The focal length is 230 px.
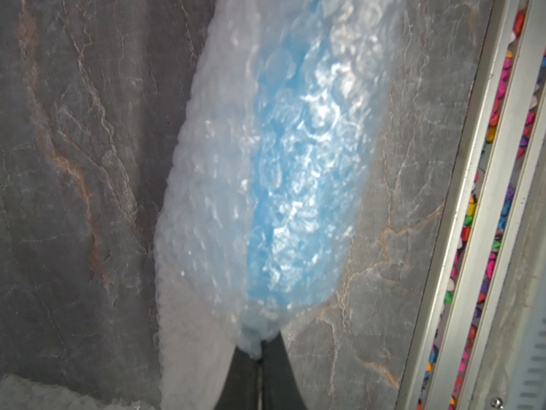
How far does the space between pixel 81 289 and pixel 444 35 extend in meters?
0.299

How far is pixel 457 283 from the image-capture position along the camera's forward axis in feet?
0.656

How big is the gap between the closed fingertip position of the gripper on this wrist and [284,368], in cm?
2.9

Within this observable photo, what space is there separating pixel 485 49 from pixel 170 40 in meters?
0.220

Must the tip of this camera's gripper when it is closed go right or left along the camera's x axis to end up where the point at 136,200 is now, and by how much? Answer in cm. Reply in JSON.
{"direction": "left", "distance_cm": 8.4}

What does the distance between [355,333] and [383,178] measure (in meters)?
0.113

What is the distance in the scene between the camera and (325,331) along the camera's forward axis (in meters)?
0.182

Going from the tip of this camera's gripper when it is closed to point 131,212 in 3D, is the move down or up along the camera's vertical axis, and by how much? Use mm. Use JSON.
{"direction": "up", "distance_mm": 45}

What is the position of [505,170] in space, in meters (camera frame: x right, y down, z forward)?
(0.178, -0.025, 0.192)

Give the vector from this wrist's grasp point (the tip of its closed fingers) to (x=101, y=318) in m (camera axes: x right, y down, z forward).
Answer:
(-0.114, 0.026, 0.058)

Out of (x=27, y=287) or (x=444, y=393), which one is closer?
(x=27, y=287)

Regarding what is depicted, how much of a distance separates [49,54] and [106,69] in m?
0.033

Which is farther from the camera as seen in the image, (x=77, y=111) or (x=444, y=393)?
(x=444, y=393)

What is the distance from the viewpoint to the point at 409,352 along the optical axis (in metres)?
0.201

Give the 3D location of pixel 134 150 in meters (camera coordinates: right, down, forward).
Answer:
(-0.091, -0.034, 0.143)

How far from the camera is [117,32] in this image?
0.132m

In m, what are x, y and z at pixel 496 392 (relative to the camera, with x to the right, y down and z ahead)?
(0.190, 0.150, 0.215)

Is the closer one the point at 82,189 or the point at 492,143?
the point at 82,189

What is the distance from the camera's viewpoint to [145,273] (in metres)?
0.154

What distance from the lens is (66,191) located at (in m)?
0.139

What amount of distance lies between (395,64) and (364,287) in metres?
0.150

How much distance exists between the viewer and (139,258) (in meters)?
0.152

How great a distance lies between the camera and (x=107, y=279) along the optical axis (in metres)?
0.150

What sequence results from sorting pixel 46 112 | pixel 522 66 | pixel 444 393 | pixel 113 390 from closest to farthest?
pixel 46 112, pixel 113 390, pixel 522 66, pixel 444 393

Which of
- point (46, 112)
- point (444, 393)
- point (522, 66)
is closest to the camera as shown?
point (46, 112)

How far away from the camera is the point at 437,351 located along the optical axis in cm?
20.6

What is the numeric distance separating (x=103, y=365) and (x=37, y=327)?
0.170 feet
